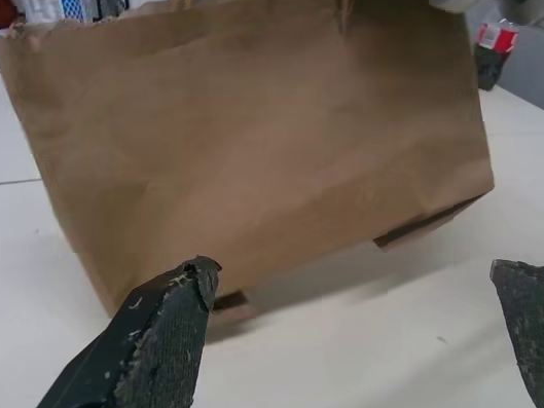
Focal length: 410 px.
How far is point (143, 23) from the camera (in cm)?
15.7
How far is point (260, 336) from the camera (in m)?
0.224
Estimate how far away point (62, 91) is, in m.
0.155
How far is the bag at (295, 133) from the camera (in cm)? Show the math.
Actual size: about 21.3 cm
Opposite edges: (41, 174), (478, 104)
Size in the image = sqrt((478 - 41)^2 + (174 - 104)^2) = 443 px
Depth = focal length * actual size / size in the image = 410 * 21.3 / 443 = 19.7 cm
